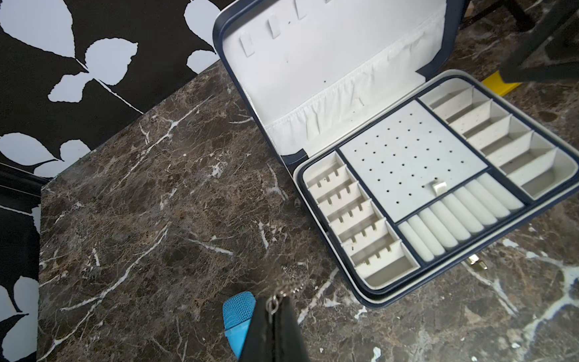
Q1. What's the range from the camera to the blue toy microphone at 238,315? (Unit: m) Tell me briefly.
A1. Somewhere near 0.254 metres.

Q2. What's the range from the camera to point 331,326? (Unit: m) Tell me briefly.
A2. Somewhere near 0.272 metres.

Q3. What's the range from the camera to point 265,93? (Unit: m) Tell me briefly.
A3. Somewhere near 0.226 metres.

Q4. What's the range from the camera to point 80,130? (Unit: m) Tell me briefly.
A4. Somewhere near 0.473 metres.

